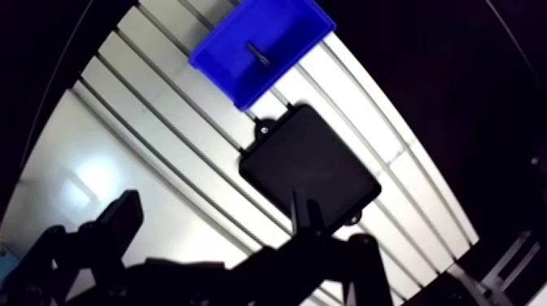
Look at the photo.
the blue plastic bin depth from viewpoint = 41.9 cm.
